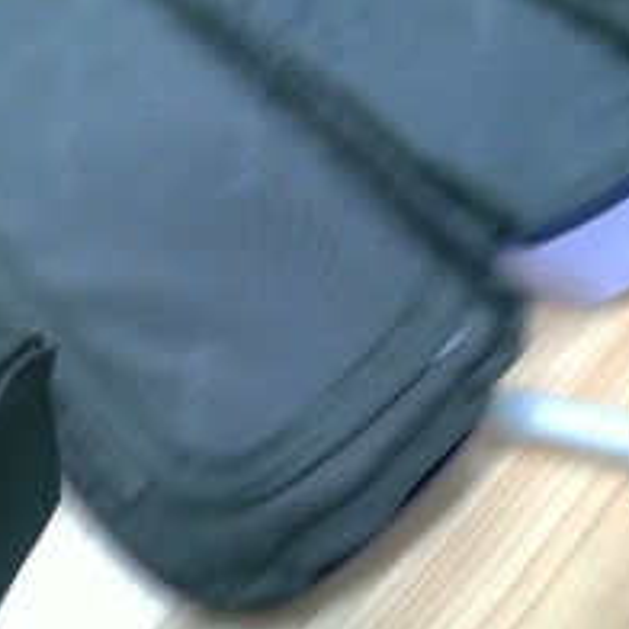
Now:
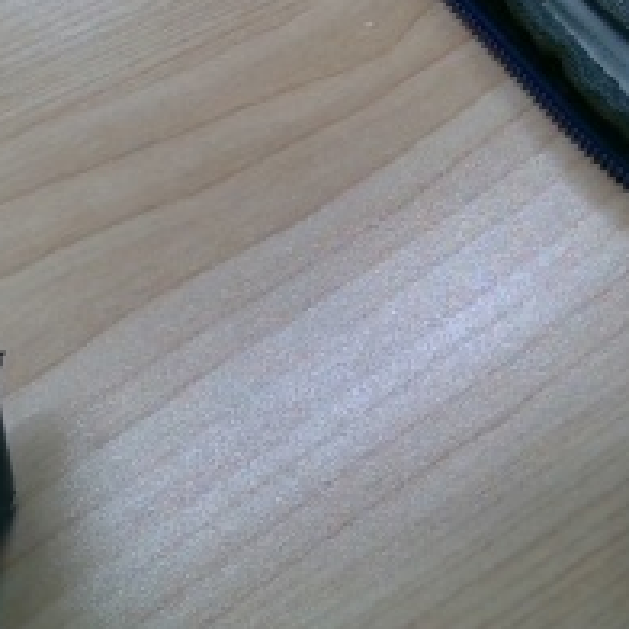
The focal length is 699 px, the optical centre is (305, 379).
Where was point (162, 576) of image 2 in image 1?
out of view
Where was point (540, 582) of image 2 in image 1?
out of view
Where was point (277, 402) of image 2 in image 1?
out of view
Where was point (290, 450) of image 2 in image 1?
out of view
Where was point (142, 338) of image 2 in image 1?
out of view
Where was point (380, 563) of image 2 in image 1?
out of view
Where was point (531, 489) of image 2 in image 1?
out of view
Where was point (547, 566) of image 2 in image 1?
out of view
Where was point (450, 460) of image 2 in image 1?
out of view
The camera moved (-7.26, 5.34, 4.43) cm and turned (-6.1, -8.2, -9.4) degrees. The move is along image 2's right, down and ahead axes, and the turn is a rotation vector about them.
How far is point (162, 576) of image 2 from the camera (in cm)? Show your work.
Same point in image 1: out of view, so can't triangulate
Depth by eye ≈ 9.4 cm
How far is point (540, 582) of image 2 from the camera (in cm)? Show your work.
Same point in image 1: out of view, so can't triangulate
Depth by eye ≈ 9.4 cm
